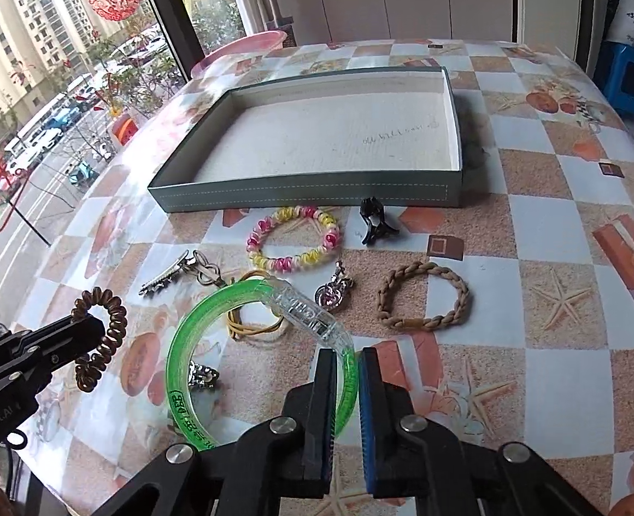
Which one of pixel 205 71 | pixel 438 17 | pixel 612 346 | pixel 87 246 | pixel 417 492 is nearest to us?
pixel 417 492

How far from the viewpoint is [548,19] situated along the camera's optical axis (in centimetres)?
86.4

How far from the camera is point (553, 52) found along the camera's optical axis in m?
0.405

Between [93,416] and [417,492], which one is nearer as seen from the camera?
[417,492]

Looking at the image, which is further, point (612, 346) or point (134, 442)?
point (134, 442)

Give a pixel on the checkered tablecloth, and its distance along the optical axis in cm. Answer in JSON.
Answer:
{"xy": [572, 284], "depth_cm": 17.8}

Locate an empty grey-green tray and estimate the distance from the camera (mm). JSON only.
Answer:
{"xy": [298, 195], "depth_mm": 271}

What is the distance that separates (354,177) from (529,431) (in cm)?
20.4

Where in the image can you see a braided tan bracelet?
[422,296]

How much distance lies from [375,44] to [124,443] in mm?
652

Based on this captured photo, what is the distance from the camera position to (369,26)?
1.301 meters

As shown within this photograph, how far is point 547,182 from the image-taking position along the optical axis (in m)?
0.236

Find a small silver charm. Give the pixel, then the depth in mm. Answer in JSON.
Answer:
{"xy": [203, 375], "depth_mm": 203}

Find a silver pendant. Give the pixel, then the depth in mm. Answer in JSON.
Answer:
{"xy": [333, 287], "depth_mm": 219}

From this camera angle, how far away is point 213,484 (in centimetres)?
6.0

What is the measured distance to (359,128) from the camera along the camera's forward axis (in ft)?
1.082

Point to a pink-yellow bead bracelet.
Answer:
(292, 235)

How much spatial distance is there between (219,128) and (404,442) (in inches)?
16.86

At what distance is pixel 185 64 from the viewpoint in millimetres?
1166

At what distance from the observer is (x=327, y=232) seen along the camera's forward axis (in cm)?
25.6

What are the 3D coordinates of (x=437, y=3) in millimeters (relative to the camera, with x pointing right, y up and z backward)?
(496, 1137, -1096)

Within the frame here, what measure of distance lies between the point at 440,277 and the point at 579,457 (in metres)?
0.146

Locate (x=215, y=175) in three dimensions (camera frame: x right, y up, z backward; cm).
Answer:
(-11.0, 8.9, -34.4)
